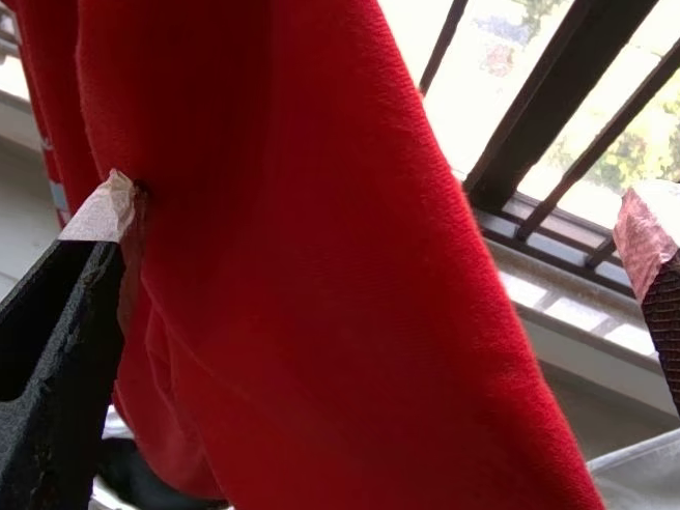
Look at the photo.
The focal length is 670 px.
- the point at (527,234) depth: 109.7 centimetres
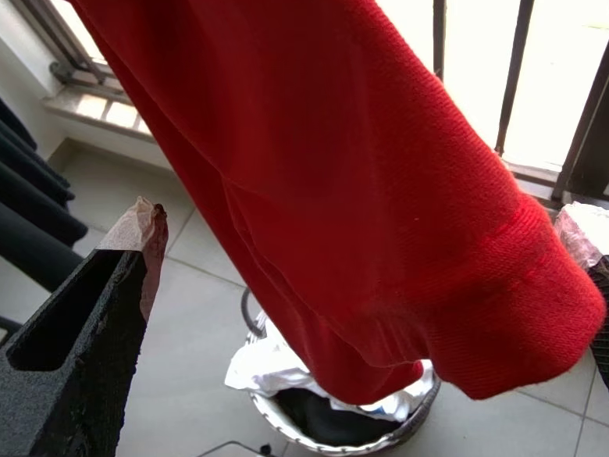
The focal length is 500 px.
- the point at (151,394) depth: 134.3 centimetres
